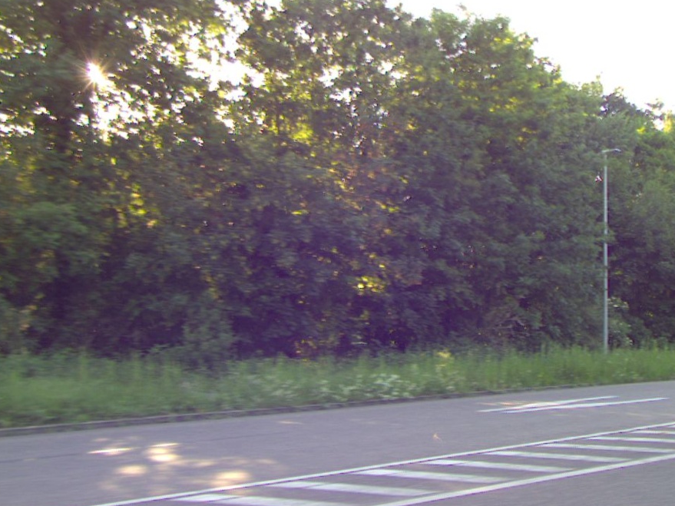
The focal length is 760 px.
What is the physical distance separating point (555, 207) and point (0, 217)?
63.6 feet

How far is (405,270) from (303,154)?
484 centimetres

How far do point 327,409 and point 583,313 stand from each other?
21.0 metres

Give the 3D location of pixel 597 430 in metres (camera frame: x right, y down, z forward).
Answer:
(3.38, 2.23, 9.77)

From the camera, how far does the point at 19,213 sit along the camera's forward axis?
1927 cm

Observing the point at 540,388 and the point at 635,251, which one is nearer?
the point at 540,388

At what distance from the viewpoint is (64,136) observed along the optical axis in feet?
77.4

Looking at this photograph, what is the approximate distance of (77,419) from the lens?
12.2 meters

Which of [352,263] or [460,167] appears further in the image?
[460,167]

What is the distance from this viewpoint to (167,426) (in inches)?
449

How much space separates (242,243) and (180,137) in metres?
3.51

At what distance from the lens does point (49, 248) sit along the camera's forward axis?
21.8 meters

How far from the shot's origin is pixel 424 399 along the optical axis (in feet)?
50.9

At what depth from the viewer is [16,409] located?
12041mm

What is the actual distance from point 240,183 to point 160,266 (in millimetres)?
5078

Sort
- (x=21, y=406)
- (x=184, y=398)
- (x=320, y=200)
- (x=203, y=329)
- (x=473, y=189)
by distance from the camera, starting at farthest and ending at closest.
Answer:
1. (x=473, y=189)
2. (x=320, y=200)
3. (x=203, y=329)
4. (x=184, y=398)
5. (x=21, y=406)

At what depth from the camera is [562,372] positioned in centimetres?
2142

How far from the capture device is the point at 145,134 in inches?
887

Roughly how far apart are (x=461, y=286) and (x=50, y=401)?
54.9ft

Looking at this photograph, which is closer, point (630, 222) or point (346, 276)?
point (346, 276)

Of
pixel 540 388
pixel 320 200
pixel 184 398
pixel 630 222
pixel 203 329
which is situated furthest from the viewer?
pixel 630 222

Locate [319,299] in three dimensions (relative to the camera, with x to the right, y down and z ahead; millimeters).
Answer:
(-586, 1436, 23759)

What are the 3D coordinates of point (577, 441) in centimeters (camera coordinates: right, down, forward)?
(285, 214, 885)
